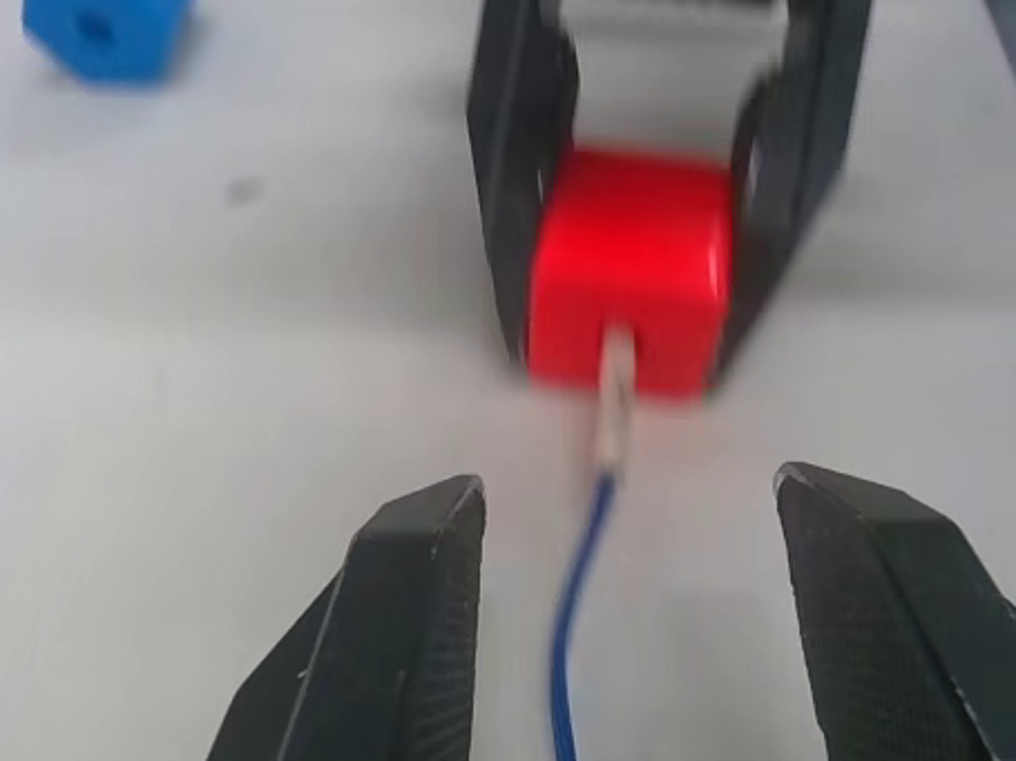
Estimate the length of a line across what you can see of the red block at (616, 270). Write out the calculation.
Physical span ≈ 3.0 cm
Endpoints: (534, 261), (729, 283)
Apparent span = √((729 - 534)² + (283 - 261)²) = 196 px
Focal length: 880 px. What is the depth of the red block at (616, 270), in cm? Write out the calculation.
Depth = focal length × physical span / apparent span = 880 × 3.0 / 196 = 13.5 cm
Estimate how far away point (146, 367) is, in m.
0.156
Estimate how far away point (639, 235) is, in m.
0.137
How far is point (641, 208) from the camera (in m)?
0.140
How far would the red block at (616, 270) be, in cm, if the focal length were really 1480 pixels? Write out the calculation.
Depth = focal length × physical span / apparent span = 1480 × 3.0 / 196 = 22.7 cm
